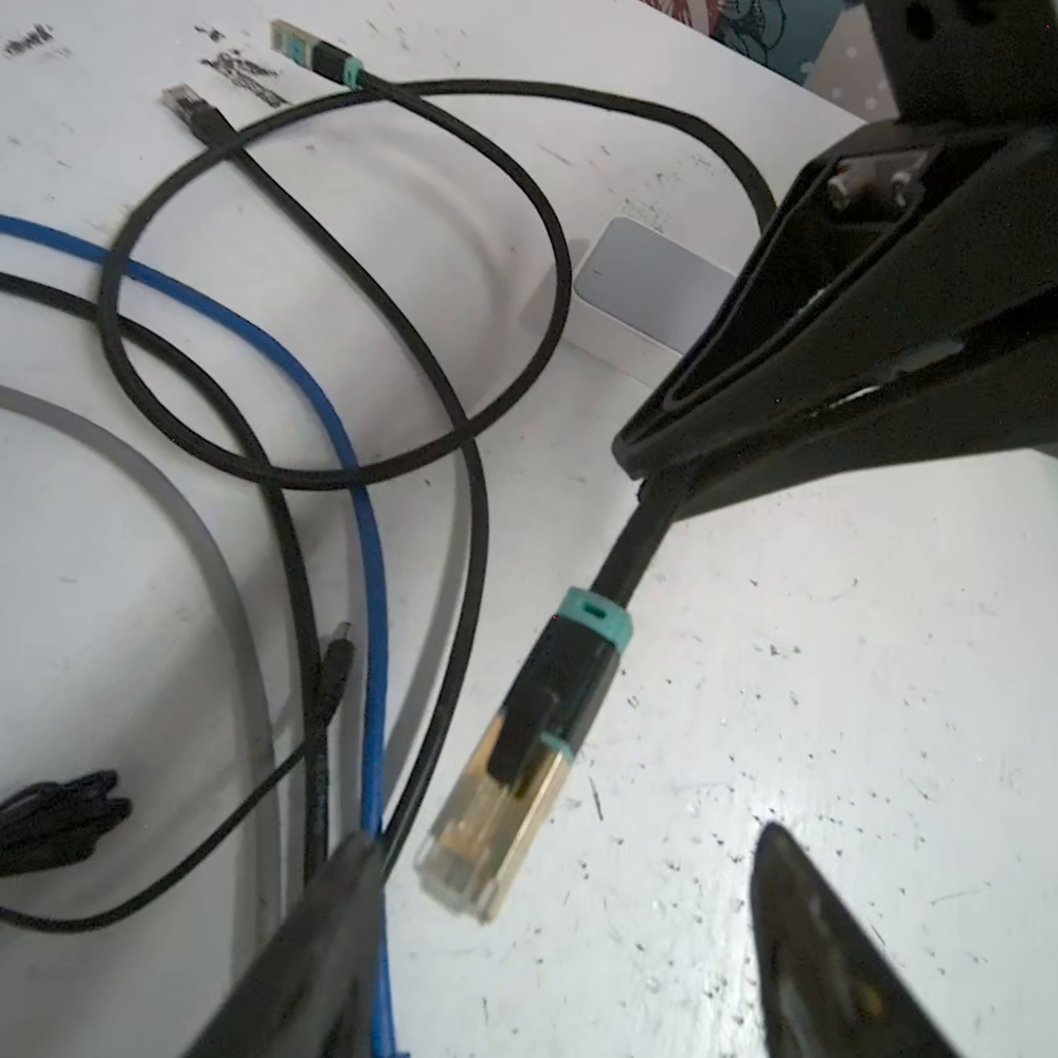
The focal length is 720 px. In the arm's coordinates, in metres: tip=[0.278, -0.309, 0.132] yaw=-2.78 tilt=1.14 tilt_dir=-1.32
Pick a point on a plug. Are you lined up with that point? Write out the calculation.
Plug: at (495, 820)
Where the gripper would land, going straight down: (442, 955)
Gap right in the image ≈ -0.009 m, after correcting for the viewing angle (in raw pixels, the point is right of the landing spot)
Gap up in the image ≈ 0.005 m
Image right, in the arm's axes = (cos(yaw), sin(yaw)) = (cos(-2.78), sin(-2.78)) = (-0.935, -0.354)
Image up, in the arm's axes = (-sin(yaw), cos(yaw)) = (0.354, -0.935)
Move = gap right × image right + gap up × image up = -0.009 × (-0.935, -0.354) + 0.005 × (0.354, -0.935) = (0.010, -0.001) m
New position = tip + move = (0.278, -0.309) + (0.010, -0.001) = (0.288, -0.310) m
Length of the move = √(0.010² + (-0.001)²) = 0.010 m
Lined up (within 0.02 m)? 0.010 < 0.02, so yes
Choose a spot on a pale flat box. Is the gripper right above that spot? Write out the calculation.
Pale flat box: at (649, 290)
Where the gripper would land, going straight down: (442, 955)
Gap right in the image ≈ 0.067 m
Gap up in the image ≈ 0.231 m
Image right, in the arm's axes = (cos(yaw), sin(yaw)) = (cos(-2.78), sin(-2.78)) = (-0.935, -0.354)
Image up, in the arm's axes = (-sin(yaw), cos(yaw)) = (0.354, -0.935)
Move = gap right × image right + gap up × image up = 0.067 × (-0.935, -0.354) + 0.231 × (0.354, -0.935) = (0.019, -0.240) m
New position = tip + move = (0.278, -0.309) + (0.019, -0.240) = (0.297, -0.549) m
Length of the move = √(0.019² + (-0.240)²) = 0.241 m
Lined up (within 0.02 m)? 0.241 ≥ 0.02, so no
